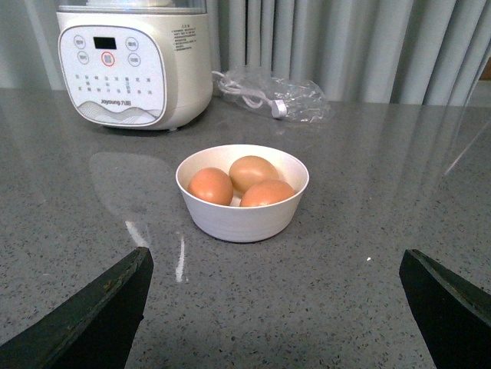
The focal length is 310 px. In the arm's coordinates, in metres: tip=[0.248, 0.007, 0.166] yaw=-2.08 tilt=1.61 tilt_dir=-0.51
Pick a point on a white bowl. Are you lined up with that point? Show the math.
White bowl: pixel (232, 223)
Spot straight below the gripper: below the picture
Gap right in the picture ≈ -0.019 m
Gap up in the picture ≈ 0.123 m
Picture right, in the arm's axes = (cos(yaw), sin(yaw)) = (cos(-2.08), sin(-2.08)) = (-0.487, -0.873)
Picture up, in the arm's axes = (-sin(yaw), cos(yaw)) = (0.873, -0.487)
Move = gap right * picture right + gap up * picture up = -0.019 * (-0.487, -0.873) + 0.123 * (0.873, -0.487) = (0.117, -0.043) m
New position = tip + move = (0.248, 0.007) + (0.117, -0.043) = (0.365, -0.036) m
Distance to move = sqrt(0.117^2 + (-0.043)^2) = 0.125 m
Lined up (within 0.02 m)? 0.125 >= 0.02, so no
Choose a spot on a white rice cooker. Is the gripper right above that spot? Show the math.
White rice cooker: pixel (135, 59)
Spot straight below the gripper: below the picture
Gap right in the picture ≈ -0.153 m
Gap up in the picture ≈ 0.356 m
Picture right, in the arm's axes = (cos(yaw), sin(yaw)) = (cos(-2.08), sin(-2.08)) = (-0.487, -0.873)
Picture up, in the arm's axes = (-sin(yaw), cos(yaw)) = (0.873, -0.487)
Move = gap right * picture right + gap up * picture up = -0.153 * (-0.487, -0.873) + 0.356 * (0.873, -0.487) = (0.385, -0.040) m
New position = tip + move = (0.248, 0.007) + (0.385, -0.040) = (0.633, -0.033) m
Distance to move = sqrt(0.385^2 + (-0.040)^2) = 0.387 m
Lined up (within 0.02 m)? 0.387 >= 0.02, so no
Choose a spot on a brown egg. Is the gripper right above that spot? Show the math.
Brown egg: pixel (210, 184)
Spot straight below the gripper: below the picture
Gap right in the picture ≈ -0.040 m
Gap up in the picture ≈ 0.161 m
Picture right, in the arm's axes = (cos(yaw), sin(yaw)) = (cos(-2.08), sin(-2.08)) = (-0.487, -0.873)
Picture up, in the arm's axes = (-sin(yaw), cos(yaw)) = (0.873, -0.487)
Move = gap right * picture right + gap up * picture up = -0.040 * (-0.487, -0.873) + 0.161 * (0.873, -0.487) = (0.160, -0.043) m
New position = tip + move = (0.248, 0.007) + (0.160, -0.043) = (0.408, -0.036) m
Distance to move = sqrt(0.160^2 + (-0.043)^2) = 0.166 m
Lined up (within 0.02 m)? 0.166 >= 0.02, so no
